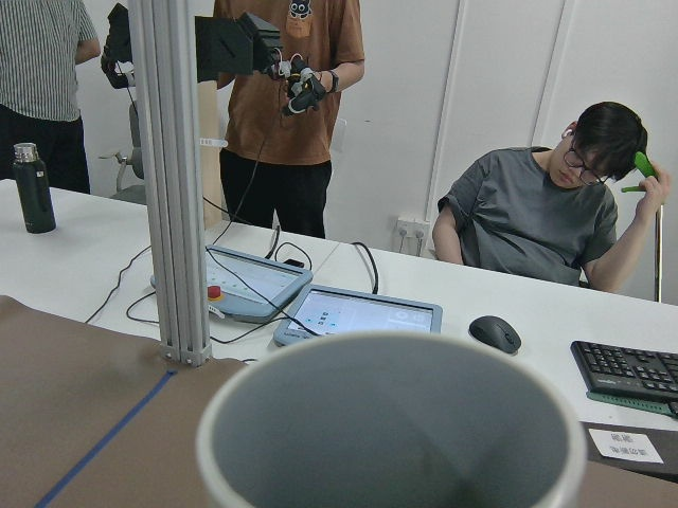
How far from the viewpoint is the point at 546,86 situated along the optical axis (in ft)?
6.96

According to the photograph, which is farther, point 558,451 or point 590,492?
point 590,492

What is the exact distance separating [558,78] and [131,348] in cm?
206.8

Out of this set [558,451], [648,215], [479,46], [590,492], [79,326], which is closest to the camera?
[558,451]

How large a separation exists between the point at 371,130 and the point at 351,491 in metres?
2.36

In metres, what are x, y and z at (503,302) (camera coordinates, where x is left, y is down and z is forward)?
(-0.371, 0.113, 1.112)

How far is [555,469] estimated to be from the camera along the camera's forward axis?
0.379ft

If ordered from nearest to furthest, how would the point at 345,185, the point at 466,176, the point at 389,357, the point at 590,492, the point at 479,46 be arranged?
1. the point at 389,357
2. the point at 590,492
3. the point at 466,176
4. the point at 479,46
5. the point at 345,185

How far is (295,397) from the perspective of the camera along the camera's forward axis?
0.14 meters

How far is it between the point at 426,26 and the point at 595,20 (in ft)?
2.25

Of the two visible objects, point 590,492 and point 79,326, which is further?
point 79,326

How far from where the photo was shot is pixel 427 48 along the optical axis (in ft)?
7.20

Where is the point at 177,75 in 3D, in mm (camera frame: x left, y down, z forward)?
(171, -186, 515)

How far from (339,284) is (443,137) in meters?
1.44

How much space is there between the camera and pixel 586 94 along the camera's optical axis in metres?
2.10

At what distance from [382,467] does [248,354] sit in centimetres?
75.6

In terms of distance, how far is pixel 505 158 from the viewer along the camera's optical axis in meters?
1.52

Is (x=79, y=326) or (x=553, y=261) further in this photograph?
(x=553, y=261)

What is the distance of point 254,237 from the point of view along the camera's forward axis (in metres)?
1.33

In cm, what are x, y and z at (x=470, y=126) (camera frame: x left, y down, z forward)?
(-60.8, -58.7, 228.1)

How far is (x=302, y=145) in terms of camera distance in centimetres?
160.4

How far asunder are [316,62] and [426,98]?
0.89 meters

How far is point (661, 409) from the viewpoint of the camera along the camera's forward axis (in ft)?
2.66
